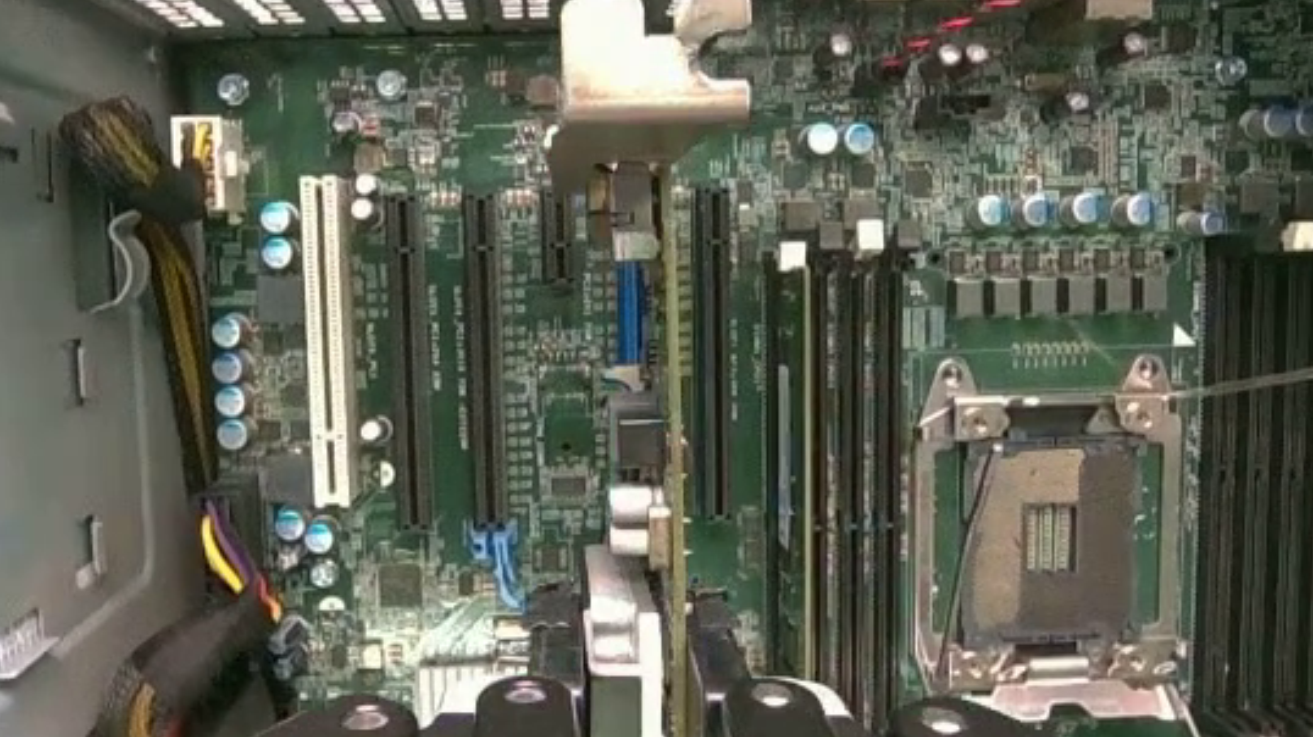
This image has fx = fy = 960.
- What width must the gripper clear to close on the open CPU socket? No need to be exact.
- 0.08 metres
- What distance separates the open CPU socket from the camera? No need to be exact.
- 0.27 metres
